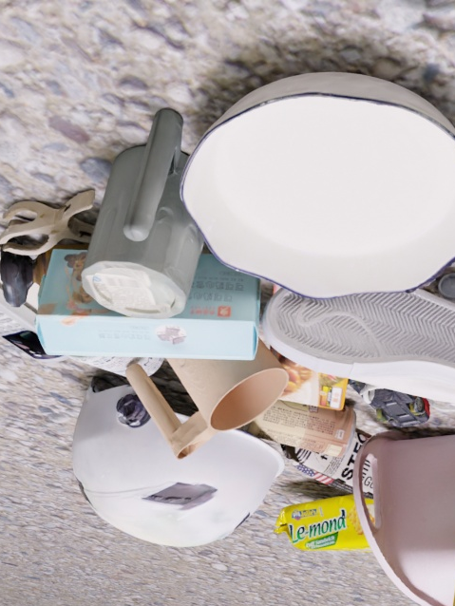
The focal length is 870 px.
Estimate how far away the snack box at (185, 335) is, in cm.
70.6
